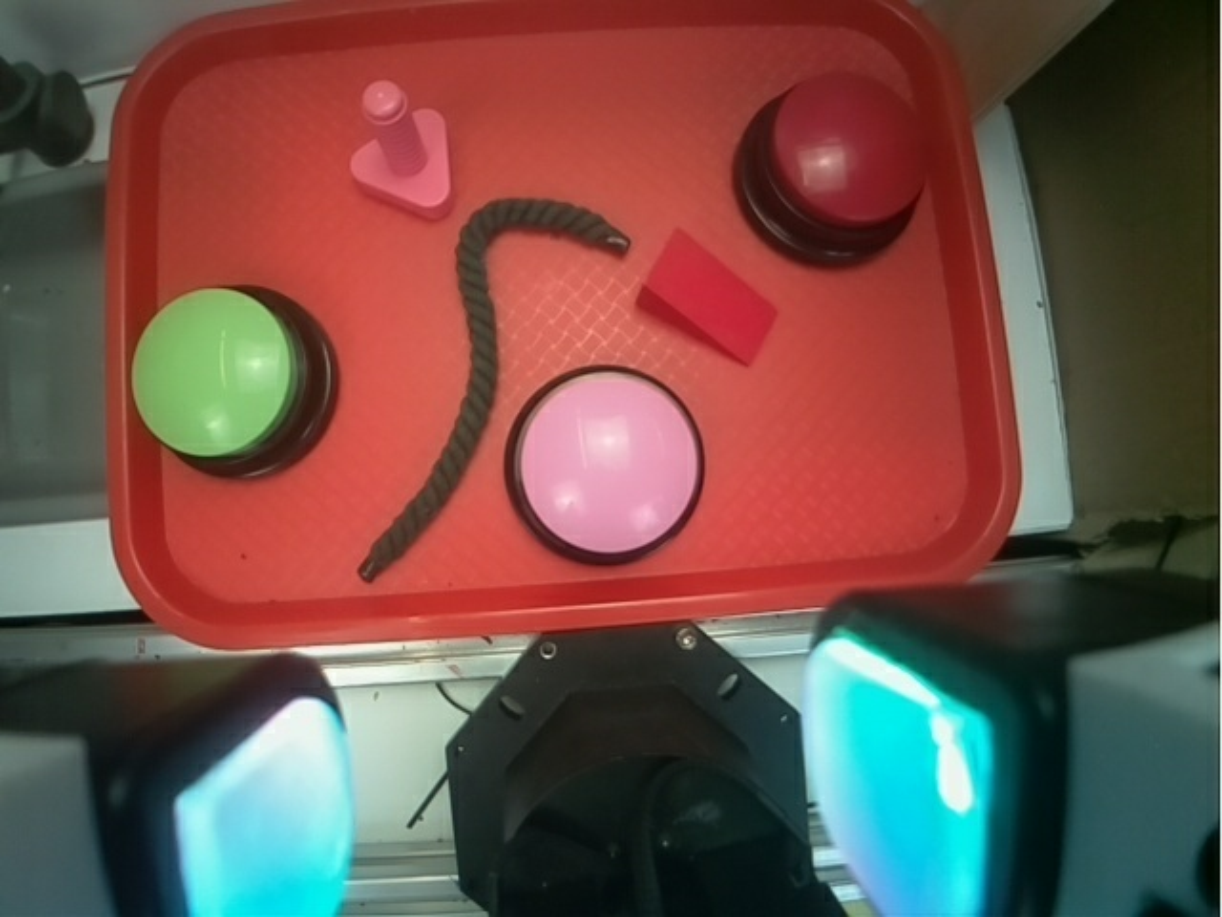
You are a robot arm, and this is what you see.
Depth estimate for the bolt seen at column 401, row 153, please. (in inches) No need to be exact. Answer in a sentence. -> Seen from the camera, the bolt seen at column 401, row 153 lies at a depth of 11 in.
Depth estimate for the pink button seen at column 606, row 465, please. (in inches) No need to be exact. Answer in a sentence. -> Seen from the camera, the pink button seen at column 606, row 465 lies at a depth of 10 in.
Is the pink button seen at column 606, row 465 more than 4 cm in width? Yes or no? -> Yes
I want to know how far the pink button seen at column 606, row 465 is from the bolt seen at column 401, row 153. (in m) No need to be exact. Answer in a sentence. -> The distance separating the pink button seen at column 606, row 465 and the bolt seen at column 401, row 153 is roughly 0.16 m.
